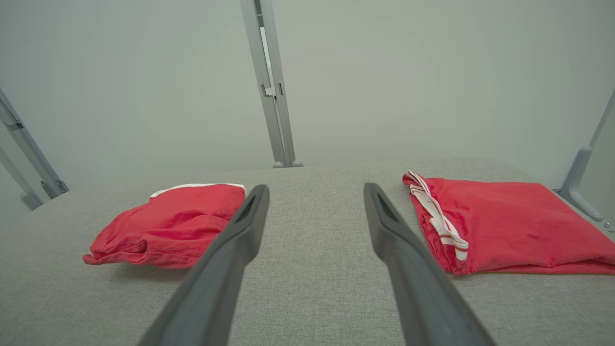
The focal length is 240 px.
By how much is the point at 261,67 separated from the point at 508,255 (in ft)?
2.274

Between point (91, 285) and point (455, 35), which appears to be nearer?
point (91, 285)

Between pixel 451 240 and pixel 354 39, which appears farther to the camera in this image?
pixel 354 39

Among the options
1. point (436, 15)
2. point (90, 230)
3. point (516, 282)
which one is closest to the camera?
point (516, 282)

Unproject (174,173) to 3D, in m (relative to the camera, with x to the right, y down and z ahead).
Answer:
(-0.511, 0.001, 0.901)

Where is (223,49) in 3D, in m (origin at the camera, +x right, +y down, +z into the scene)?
(-0.241, -0.357, 0.673)

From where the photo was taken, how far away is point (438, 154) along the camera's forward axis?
0.775 metres

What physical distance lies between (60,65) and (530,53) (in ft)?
4.646

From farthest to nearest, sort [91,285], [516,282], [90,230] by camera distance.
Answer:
[90,230] → [91,285] → [516,282]

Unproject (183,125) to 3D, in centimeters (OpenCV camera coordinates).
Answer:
(-42.5, -16.3, 80.3)

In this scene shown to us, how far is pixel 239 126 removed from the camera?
0.789 meters

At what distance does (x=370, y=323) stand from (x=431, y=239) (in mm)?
125

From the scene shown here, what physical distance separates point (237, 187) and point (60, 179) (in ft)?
3.674

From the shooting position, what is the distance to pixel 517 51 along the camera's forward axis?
23.82 inches

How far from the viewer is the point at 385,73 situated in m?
0.665

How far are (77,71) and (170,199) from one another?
76.6cm

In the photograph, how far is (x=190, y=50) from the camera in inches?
26.76

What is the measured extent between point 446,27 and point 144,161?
3.534 feet

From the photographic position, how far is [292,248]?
0.303m

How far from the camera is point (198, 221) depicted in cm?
29.8

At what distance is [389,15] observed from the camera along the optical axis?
595 mm

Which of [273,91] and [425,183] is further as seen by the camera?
[273,91]

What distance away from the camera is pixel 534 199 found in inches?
12.45
